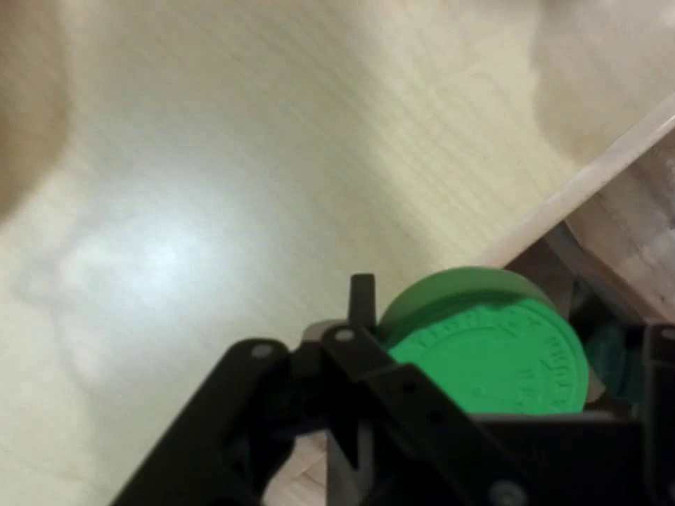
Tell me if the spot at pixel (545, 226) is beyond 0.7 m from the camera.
No.

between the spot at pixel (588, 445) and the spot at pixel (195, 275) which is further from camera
spot at pixel (195, 275)

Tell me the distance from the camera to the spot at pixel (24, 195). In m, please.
0.343

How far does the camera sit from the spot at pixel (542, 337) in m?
0.141

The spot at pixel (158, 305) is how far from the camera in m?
0.365

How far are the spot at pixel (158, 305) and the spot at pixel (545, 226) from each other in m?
0.265

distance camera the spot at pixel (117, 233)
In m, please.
0.347

